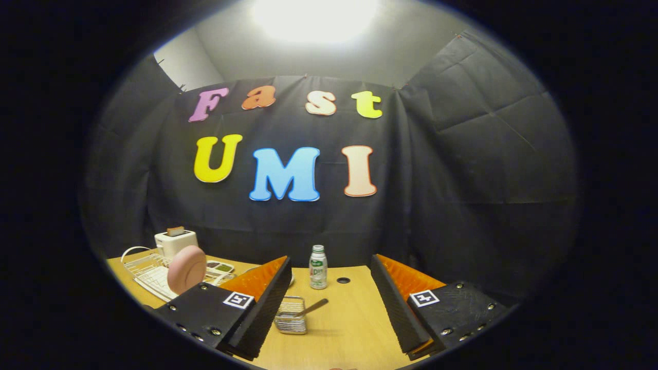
Could you estimate how far the spot at (216, 177) is from the camera?
I'd estimate 729 mm.

What's the depth of the spot at (454, 127) in this frame?
Roughly 553 mm from the viewpoint.

How far does the spot at (281, 143) lie from the point of view of this shot?
I'd say 804 mm.

In this picture, how far from the camera is the spot at (206, 109)?
About 733 mm from the camera.

For this image, determine the depth of the spot at (268, 257).
Estimated at 729 mm.

What's the distance to the spot at (361, 177) from the camera position?
The spot at (361, 177) sits about 824 mm away.

Please tell me the depth of the spot at (407, 239) as seen from the camera.
That's 757 mm.

